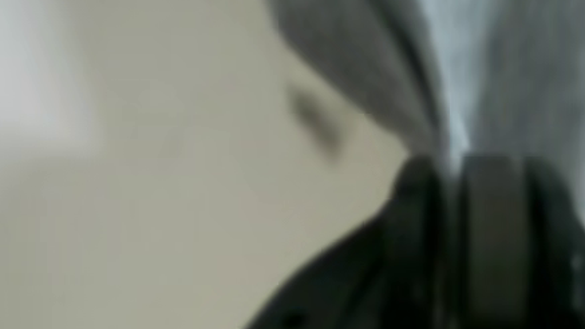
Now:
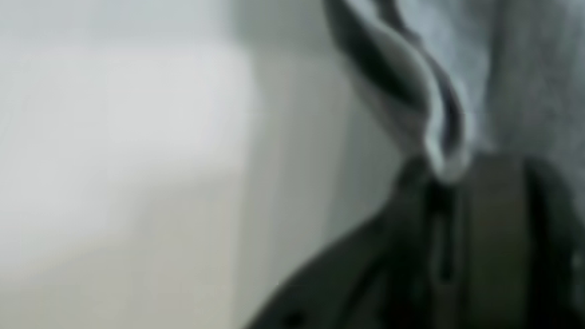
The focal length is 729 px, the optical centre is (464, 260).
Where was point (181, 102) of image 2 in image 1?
out of view
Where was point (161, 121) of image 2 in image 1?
out of view
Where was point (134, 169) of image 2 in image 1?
out of view
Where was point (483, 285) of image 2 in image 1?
on the gripper
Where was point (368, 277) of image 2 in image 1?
on the gripper
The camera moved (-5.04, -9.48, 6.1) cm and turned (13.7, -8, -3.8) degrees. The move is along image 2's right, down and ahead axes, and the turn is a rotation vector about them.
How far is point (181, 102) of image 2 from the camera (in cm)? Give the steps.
In image 1: out of view, so can't triangulate
Estimated depth ≈ 14.3 cm
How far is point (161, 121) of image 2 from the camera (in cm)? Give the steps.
In image 1: out of view, so can't triangulate
Estimated depth ≈ 14.2 cm
